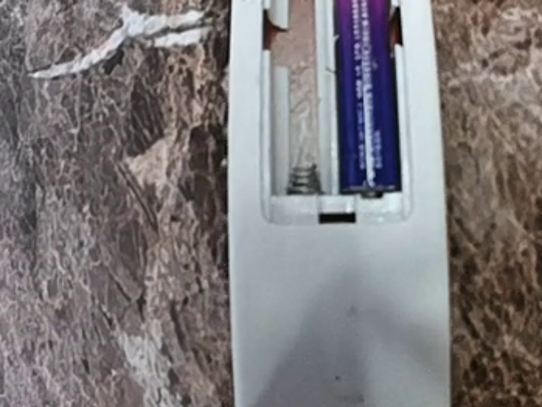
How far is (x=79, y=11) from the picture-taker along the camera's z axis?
0.151 m

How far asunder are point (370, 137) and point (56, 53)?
11.6 cm

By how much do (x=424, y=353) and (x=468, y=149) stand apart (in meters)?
0.042

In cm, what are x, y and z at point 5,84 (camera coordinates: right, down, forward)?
(-9.5, -4.0, 17.0)

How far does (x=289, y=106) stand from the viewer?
94 millimetres

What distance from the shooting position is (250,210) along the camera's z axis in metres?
0.089

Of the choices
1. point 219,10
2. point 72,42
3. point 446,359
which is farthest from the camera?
point 72,42

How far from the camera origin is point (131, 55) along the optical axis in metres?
0.141

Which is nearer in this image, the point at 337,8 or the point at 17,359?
the point at 337,8

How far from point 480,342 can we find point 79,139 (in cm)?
12.1

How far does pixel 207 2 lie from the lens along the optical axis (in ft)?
0.422

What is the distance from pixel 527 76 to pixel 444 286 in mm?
46

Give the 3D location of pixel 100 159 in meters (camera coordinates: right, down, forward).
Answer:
(-0.049, -0.012, 0.147)

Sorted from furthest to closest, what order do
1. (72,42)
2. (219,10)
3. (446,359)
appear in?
(72,42) > (219,10) > (446,359)

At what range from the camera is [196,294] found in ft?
0.436

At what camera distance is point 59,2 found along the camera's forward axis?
0.156 metres

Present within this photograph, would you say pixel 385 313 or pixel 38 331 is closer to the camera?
pixel 385 313

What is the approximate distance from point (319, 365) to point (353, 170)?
3.3 cm

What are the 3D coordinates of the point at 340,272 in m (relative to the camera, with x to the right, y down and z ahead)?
(0.011, 0.011, 0.087)

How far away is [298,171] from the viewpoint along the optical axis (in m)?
0.093

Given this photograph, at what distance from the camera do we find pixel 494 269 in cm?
9.9

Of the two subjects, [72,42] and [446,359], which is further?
[72,42]

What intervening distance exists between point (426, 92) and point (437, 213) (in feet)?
0.067
